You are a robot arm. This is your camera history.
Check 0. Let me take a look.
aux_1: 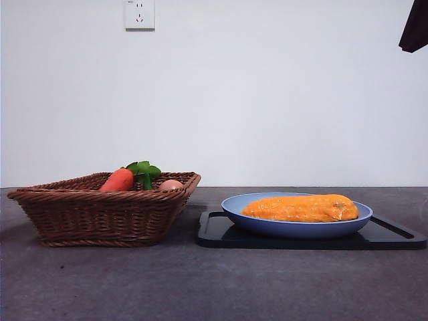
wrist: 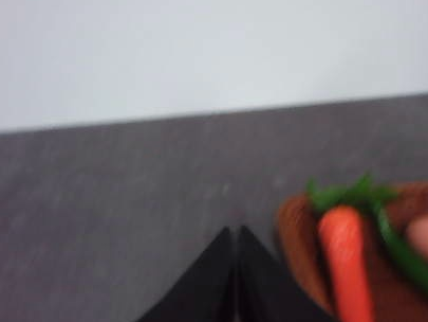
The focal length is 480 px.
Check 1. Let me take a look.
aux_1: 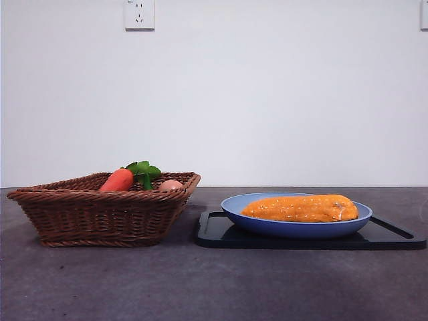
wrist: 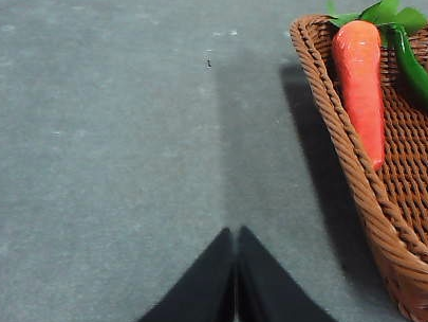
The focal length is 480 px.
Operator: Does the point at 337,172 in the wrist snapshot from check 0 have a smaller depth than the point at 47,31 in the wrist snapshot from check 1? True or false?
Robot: False.
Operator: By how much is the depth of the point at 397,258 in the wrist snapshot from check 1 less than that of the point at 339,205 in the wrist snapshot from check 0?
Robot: 25 cm.
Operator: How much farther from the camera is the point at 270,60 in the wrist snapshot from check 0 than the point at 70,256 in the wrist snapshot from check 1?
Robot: 46 cm.
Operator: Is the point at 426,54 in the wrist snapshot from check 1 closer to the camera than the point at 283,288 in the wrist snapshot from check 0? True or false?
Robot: False.
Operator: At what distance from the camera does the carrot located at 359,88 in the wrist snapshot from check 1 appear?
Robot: 34 cm.
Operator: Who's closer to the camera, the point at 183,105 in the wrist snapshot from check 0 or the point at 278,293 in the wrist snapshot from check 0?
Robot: The point at 278,293 in the wrist snapshot from check 0.
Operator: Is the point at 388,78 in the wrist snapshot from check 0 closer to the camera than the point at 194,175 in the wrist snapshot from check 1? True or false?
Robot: False.
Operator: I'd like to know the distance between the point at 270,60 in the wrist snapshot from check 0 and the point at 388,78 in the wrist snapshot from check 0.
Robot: 20 cm.
